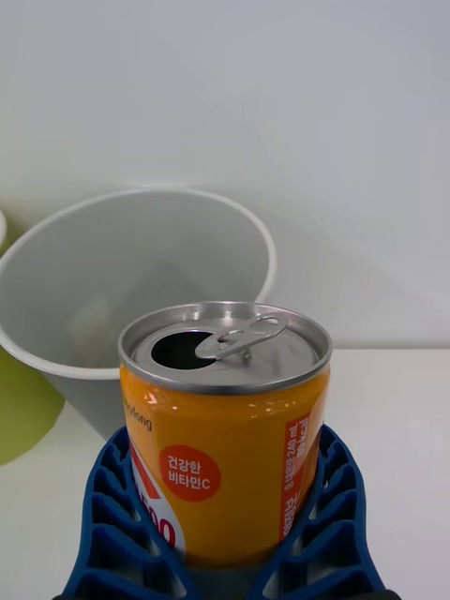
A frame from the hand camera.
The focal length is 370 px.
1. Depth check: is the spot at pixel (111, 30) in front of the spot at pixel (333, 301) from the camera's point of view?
Yes
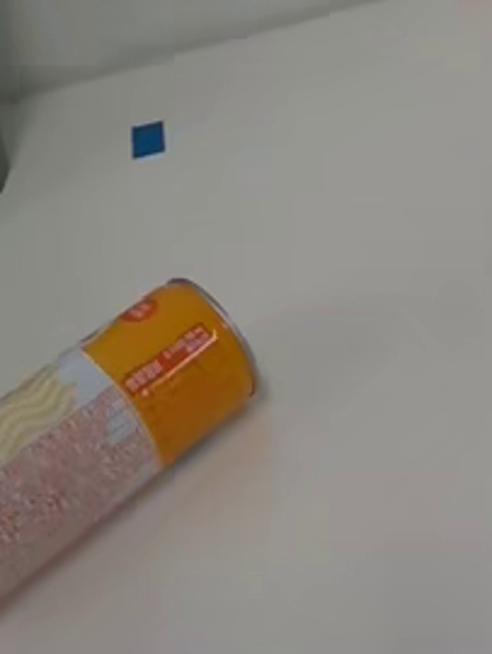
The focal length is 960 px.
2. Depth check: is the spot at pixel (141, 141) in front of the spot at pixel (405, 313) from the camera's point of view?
No
